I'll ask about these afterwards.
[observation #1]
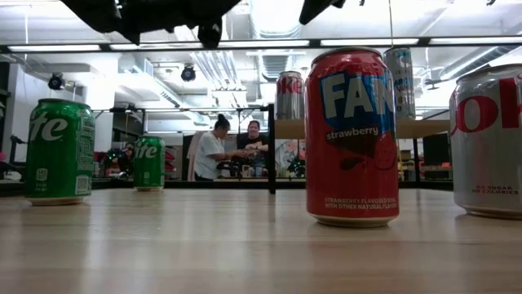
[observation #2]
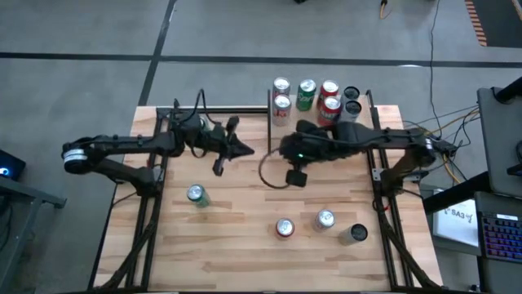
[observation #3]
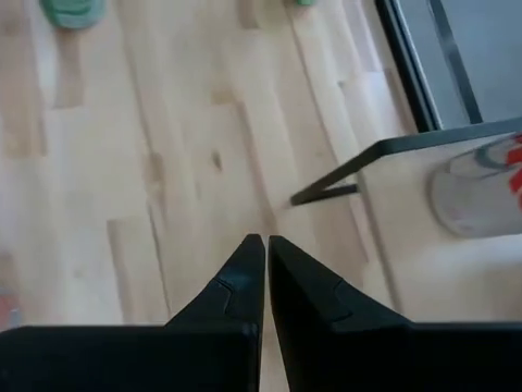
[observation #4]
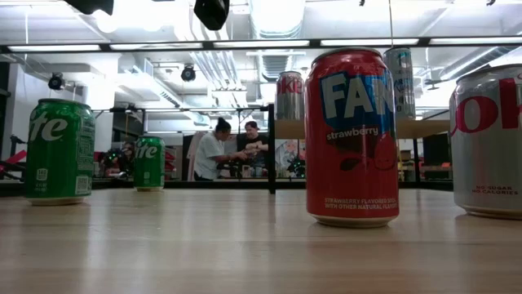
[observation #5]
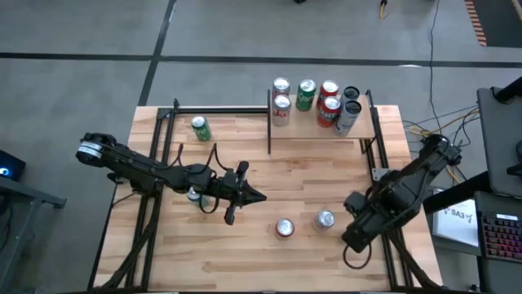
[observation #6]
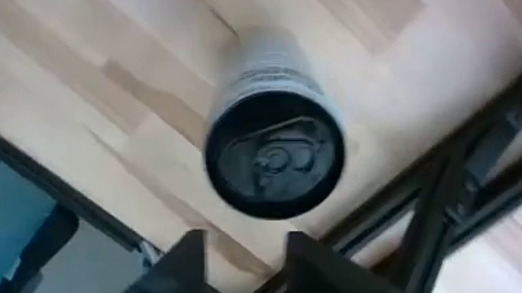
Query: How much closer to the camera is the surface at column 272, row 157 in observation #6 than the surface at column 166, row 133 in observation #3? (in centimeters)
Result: 20.7 centimetres.
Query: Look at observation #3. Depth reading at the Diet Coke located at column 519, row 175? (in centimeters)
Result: 21.5 centimetres.
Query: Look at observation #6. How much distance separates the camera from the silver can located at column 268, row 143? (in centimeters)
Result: 17.6 centimetres.
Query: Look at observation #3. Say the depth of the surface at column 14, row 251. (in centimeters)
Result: 32.0 centimetres.
